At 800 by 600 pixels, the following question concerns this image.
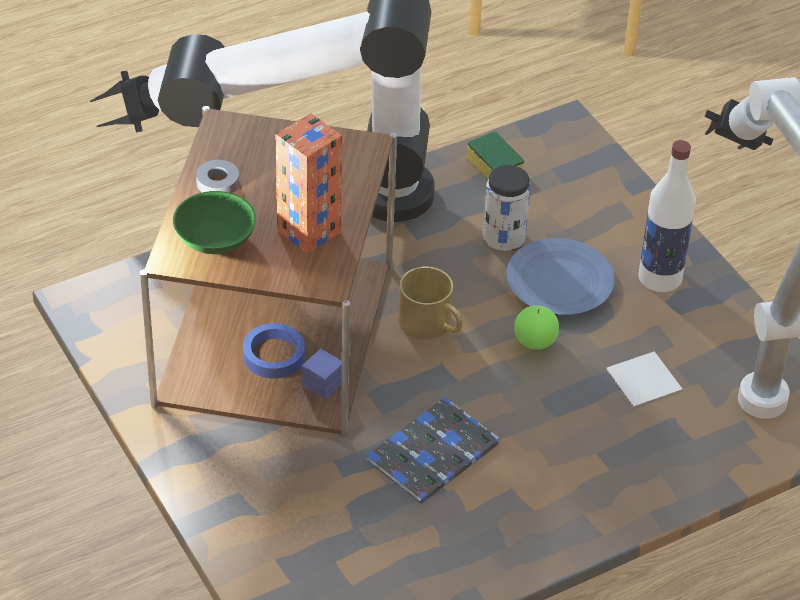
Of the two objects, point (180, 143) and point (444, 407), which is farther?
point (180, 143)

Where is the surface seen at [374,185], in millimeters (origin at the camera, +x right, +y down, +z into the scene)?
(-41, -182, 3406)

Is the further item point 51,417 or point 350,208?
point 51,417

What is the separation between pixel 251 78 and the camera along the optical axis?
3579 mm

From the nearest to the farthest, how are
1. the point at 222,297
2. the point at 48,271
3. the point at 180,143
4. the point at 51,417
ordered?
the point at 222,297, the point at 51,417, the point at 48,271, the point at 180,143

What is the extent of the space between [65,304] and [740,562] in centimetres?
140.8

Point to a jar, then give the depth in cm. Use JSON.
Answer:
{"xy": [506, 208], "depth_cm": 366.6}

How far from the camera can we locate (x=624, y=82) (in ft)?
16.785

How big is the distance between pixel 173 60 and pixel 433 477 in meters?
0.840

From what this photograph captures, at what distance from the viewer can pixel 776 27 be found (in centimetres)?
528.0

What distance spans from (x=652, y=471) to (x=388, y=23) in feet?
2.759

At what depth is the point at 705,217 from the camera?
4.795 m

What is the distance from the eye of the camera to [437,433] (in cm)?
343.3

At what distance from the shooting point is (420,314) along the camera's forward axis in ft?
11.648

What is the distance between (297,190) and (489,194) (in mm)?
545

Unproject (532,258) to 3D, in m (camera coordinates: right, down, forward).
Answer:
(0.230, -0.072, 3.721)

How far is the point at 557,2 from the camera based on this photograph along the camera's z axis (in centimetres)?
532.5

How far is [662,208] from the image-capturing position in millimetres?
3556
